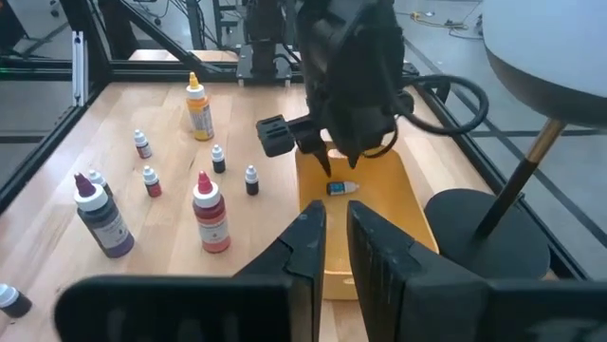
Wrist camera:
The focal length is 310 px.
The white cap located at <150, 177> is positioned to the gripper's left.
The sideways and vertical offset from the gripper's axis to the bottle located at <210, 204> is 4 inches left and 4 inches down.
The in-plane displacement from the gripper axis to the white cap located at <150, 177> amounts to 9 inches left and 4 inches down.
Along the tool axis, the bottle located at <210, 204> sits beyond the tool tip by 8 inches.
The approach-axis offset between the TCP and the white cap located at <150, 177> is 12 inches.
